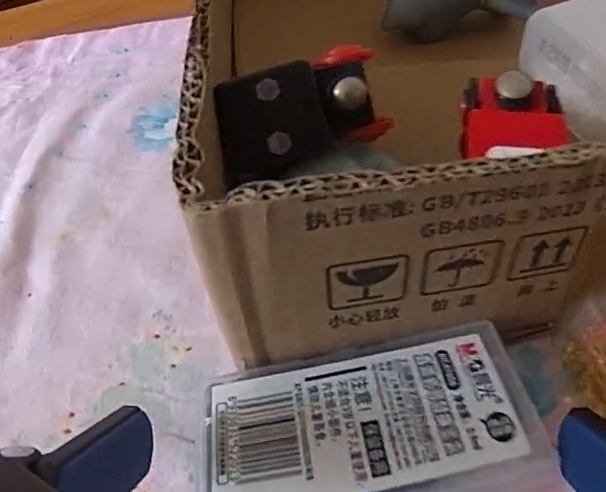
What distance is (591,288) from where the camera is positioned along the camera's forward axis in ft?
0.55

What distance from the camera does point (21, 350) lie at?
0.640 feet

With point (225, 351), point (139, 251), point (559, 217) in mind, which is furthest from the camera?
point (139, 251)

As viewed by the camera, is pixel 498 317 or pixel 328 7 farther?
pixel 328 7

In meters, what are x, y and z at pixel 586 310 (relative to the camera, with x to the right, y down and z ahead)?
(0.080, 0.018, 0.165)

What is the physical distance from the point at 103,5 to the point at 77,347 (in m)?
0.23

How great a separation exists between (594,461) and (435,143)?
0.14 meters

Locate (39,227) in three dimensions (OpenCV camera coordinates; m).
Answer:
(-0.103, -0.008, 0.229)

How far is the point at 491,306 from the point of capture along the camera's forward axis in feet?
0.56

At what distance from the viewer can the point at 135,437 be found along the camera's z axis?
0.12m

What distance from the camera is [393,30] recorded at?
0.28 m

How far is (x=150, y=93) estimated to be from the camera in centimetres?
27.8

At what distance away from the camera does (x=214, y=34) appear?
193 millimetres

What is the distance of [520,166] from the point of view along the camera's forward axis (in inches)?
5.10

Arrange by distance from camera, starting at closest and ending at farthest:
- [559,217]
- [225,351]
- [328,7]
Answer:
1. [559,217]
2. [225,351]
3. [328,7]

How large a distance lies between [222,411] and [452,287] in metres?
0.07

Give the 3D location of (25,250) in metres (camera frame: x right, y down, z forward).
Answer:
(-0.105, 0.001, 0.222)

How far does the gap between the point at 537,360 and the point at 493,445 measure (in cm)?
5.5

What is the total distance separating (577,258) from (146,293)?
137mm

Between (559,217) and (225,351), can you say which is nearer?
(559,217)

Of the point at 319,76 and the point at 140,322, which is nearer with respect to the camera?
the point at 319,76

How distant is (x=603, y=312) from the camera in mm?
160

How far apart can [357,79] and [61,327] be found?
0.12 metres
